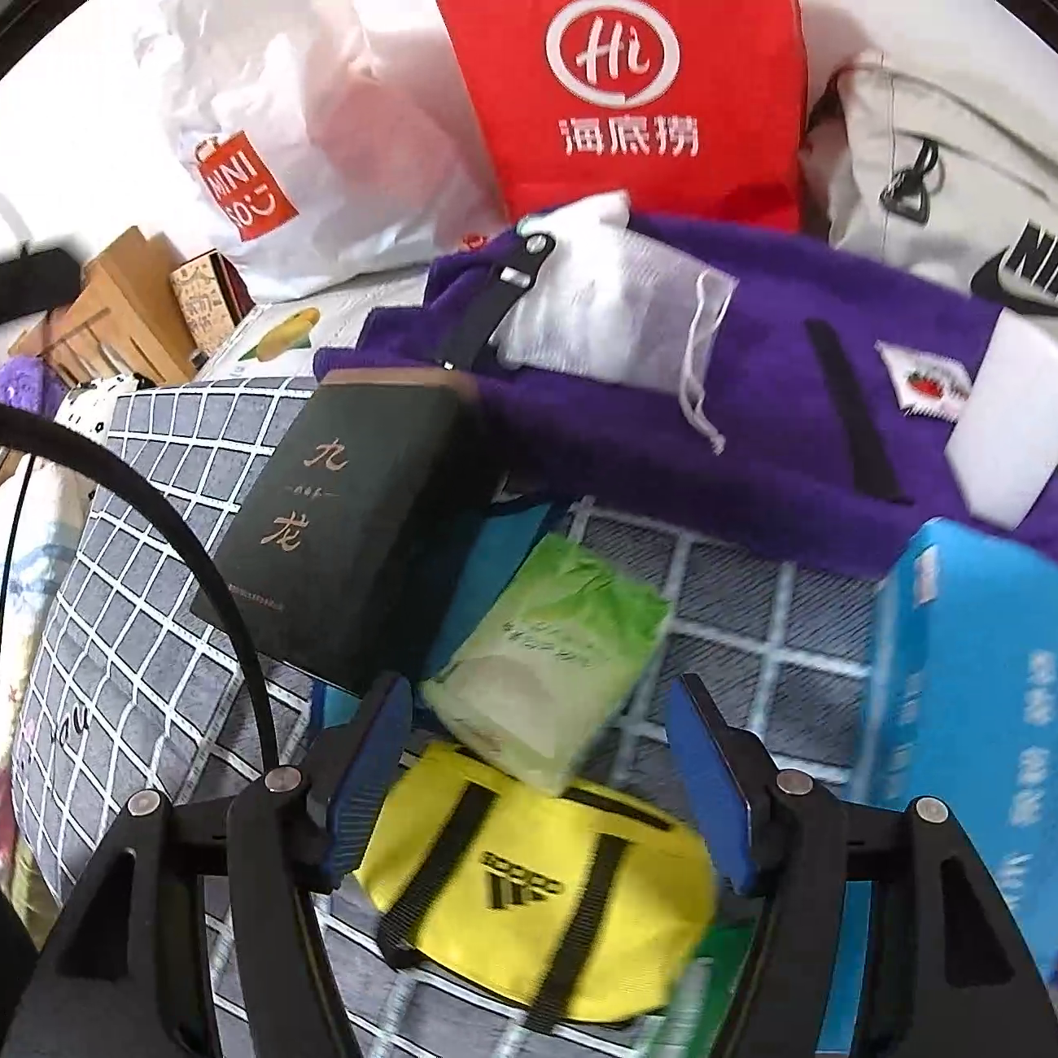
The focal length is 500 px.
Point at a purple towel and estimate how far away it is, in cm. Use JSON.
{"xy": [756, 424], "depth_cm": 20.7}
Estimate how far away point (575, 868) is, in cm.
12.7
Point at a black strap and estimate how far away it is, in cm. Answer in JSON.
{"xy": [850, 407], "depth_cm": 20.3}
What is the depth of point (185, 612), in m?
0.226
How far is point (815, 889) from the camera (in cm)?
4.9
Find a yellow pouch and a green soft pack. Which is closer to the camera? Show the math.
Yellow pouch: pixel (540, 888), depth ≈ 12.4 cm
Green soft pack: pixel (548, 660), depth ≈ 14.6 cm
Depths: 12.4 < 14.6
Answer: yellow pouch
